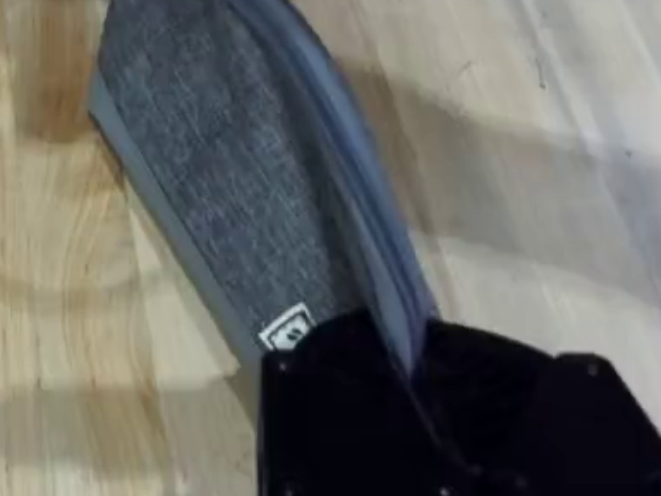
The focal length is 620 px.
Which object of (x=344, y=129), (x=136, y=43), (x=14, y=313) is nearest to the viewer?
(x=344, y=129)

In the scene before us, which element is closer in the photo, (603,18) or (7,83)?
(7,83)

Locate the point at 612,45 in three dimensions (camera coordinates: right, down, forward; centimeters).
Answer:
(14.8, -10.7, 36.3)

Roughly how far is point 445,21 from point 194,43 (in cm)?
17.2

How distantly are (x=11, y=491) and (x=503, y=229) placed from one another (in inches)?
9.58

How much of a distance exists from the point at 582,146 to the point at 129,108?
8.87 inches

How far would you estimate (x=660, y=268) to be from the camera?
0.317 m

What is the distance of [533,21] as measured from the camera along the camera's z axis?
35.9 centimetres

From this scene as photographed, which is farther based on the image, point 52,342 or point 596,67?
point 596,67

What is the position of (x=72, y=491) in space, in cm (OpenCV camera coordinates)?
(-10.0, 9.5, 23.0)

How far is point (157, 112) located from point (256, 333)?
9.0 cm

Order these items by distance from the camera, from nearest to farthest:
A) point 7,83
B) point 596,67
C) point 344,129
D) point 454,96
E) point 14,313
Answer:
point 344,129, point 14,313, point 7,83, point 454,96, point 596,67

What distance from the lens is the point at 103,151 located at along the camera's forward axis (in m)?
0.284

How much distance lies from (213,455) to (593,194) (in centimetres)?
21.9

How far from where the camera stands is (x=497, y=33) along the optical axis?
1.155ft

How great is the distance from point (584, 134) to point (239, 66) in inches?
7.77

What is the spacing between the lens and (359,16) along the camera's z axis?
340 millimetres

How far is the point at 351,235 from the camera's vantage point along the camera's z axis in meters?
0.203

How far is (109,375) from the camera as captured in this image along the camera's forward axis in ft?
0.815

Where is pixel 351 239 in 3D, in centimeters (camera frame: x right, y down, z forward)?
(0.6, -0.3, 20.3)

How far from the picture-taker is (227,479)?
0.243 metres

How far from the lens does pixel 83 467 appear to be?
233 millimetres

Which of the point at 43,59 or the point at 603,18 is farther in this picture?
the point at 603,18
